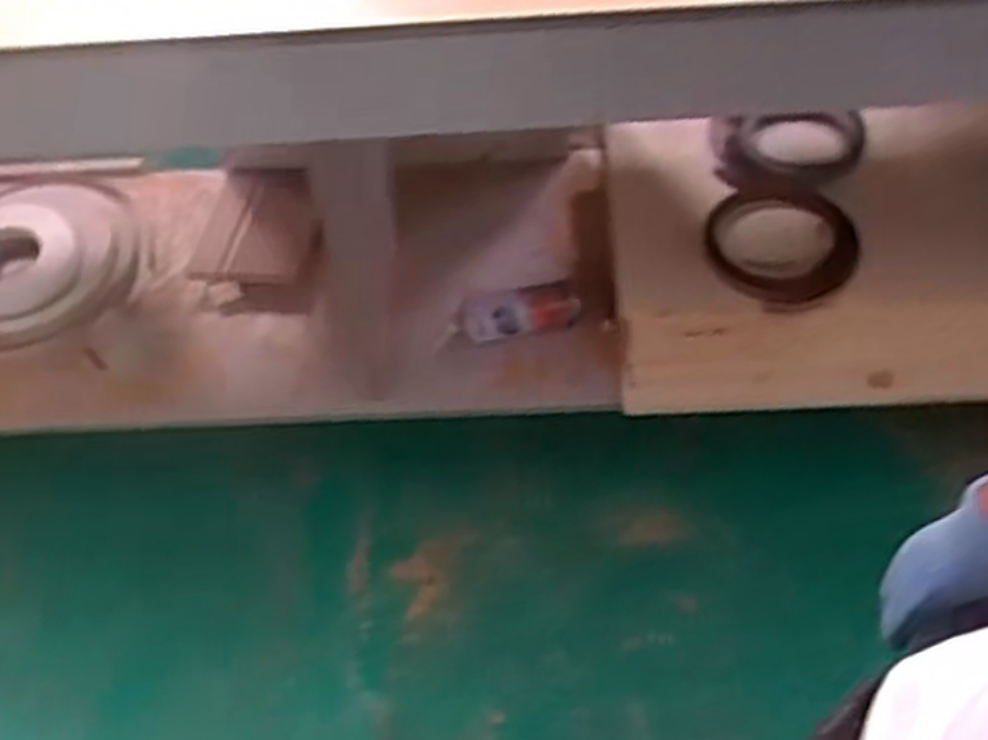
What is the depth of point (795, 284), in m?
1.415
